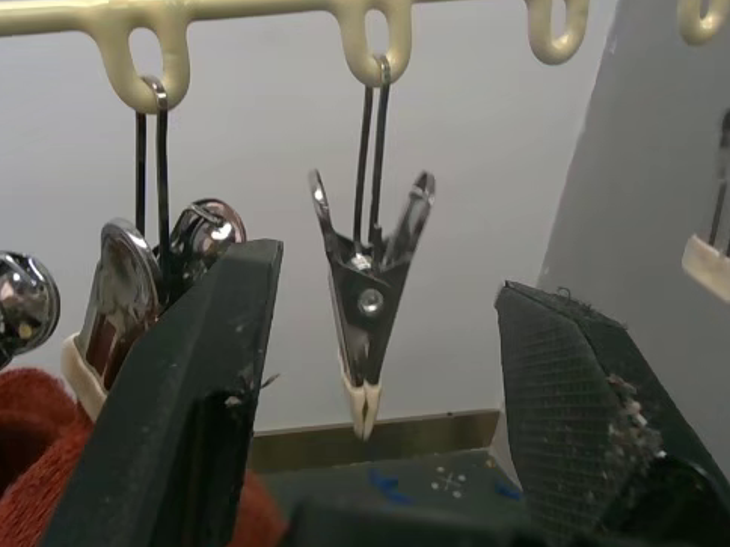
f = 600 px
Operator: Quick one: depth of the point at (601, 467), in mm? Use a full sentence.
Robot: In this image, the depth of the point at (601, 467) is roughly 73 millimeters.
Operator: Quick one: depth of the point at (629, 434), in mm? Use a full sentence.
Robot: In this image, the depth of the point at (629, 434) is roughly 70 millimeters.
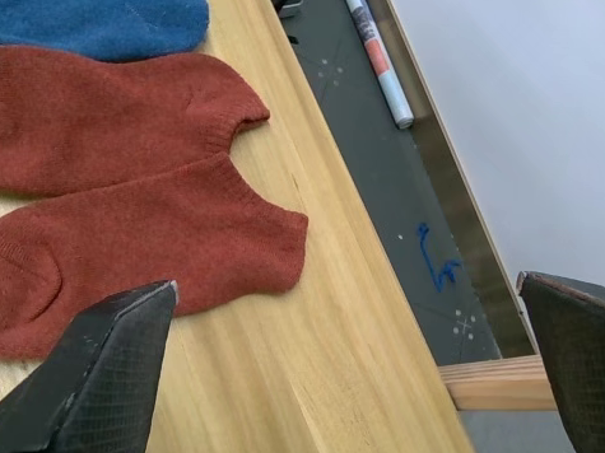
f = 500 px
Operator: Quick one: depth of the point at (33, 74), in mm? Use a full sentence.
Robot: In this image, the depth of the point at (33, 74) is roughly 247 millimeters.
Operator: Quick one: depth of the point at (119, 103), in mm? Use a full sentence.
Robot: In this image, the depth of the point at (119, 103) is roughly 268 millimeters.
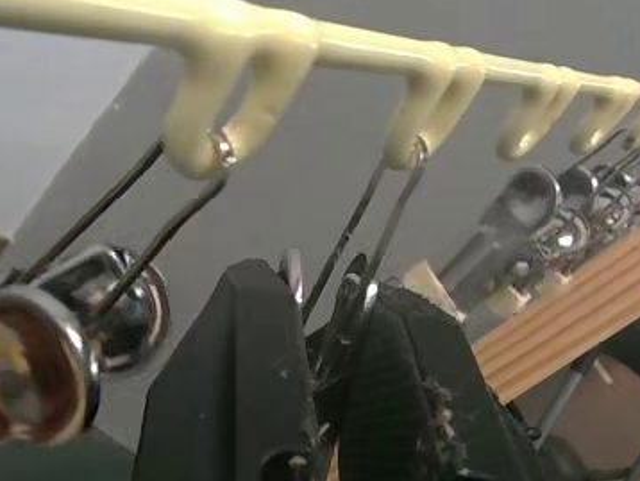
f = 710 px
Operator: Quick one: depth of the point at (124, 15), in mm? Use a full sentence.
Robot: In this image, the depth of the point at (124, 15) is roughly 72 millimeters.
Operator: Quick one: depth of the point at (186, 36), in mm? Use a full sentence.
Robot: In this image, the depth of the point at (186, 36) is roughly 77 millimeters.
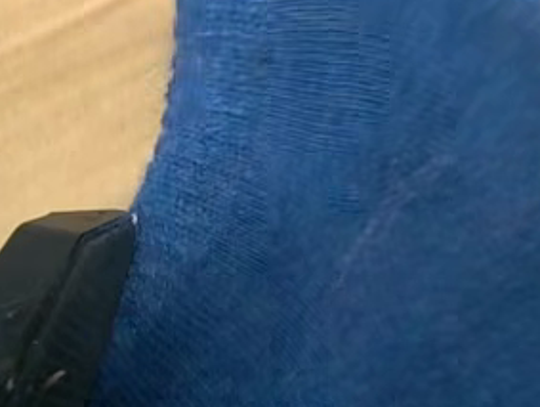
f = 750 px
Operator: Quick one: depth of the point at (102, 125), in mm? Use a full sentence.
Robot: In this image, the depth of the point at (102, 125) is roughly 133 millimeters.
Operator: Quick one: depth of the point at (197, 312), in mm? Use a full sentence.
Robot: In this image, the depth of the point at (197, 312) is roughly 100 millimeters.
